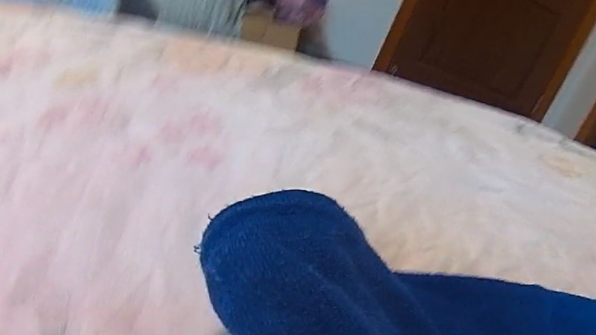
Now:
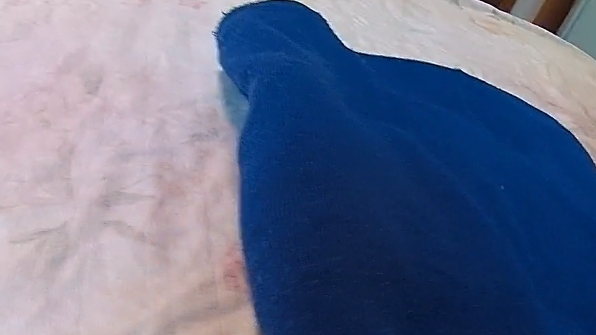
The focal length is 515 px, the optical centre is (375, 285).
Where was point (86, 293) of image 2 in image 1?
out of view
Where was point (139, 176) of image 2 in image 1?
out of view
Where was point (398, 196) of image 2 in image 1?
out of view
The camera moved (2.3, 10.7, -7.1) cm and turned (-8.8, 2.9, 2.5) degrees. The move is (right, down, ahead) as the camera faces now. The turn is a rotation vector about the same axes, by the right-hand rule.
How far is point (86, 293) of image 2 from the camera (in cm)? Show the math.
Same point in image 1: out of view, so can't triangulate
Depth by eye ≈ 15.7 cm
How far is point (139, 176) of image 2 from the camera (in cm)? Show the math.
Same point in image 1: out of view, so can't triangulate
Depth by eye ≈ 20.1 cm
